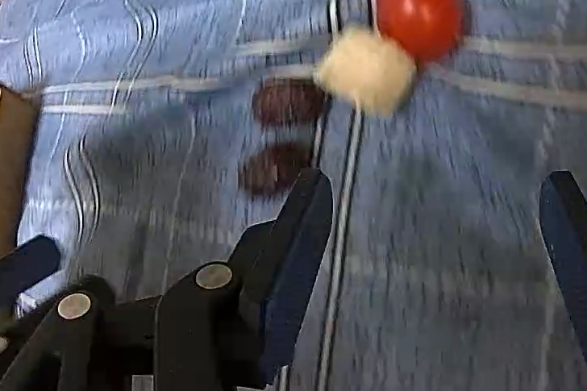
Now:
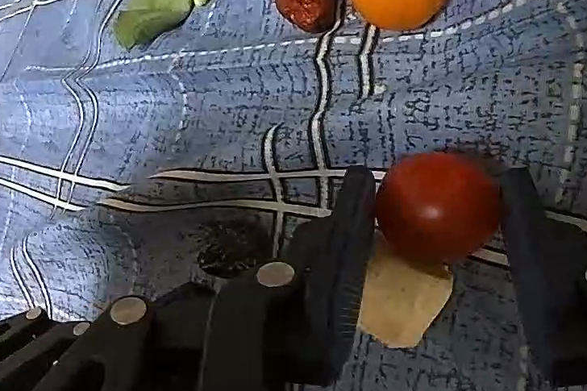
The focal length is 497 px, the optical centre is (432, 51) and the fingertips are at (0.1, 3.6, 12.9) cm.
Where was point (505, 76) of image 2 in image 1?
out of view
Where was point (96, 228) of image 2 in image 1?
[158, 116]
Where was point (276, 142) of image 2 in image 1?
[340, 8]
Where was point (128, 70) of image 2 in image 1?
out of view
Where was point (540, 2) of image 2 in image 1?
out of view
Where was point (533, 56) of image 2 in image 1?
out of view
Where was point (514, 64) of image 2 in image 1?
out of view
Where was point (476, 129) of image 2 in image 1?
out of view
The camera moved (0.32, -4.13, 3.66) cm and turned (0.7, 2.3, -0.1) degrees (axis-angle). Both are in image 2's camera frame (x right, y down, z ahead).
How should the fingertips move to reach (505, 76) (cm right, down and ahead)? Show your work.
Same point in image 1: out of view, so can't triangulate
Depth ≈ 13.7 cm
Right of the camera = (x − centre x) × depth / focal length = (505 − 432) × 13.7 / 497 = 2.0 cm
Down from the camera = (y − centre y) × depth / focal length = (76 − 51) × 13.7 / 497 = 0.7 cm
Offset = (right, down, depth) − fingertips = (2.0, 0.7, 13.7) − (0.1, 3.6, 12.9) = (1.9, -2.9, 0.8) cm
Between the fingers? no
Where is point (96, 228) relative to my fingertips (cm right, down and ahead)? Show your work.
Same point in image 1: (158, 116)
Lens distortion: too large to triangulate
Depth ≈ 16.3 cm
Right of the camera ≈ -14.1 cm
Down from the camera ≈ 7.4 cm
Offset = (right, down, depth) − fingertips = (-14.1, 7.4, 16.3) − (0.1, 3.6, 12.9) = (-14.2, 3.8, 3.4) cm
Between the fingers? no
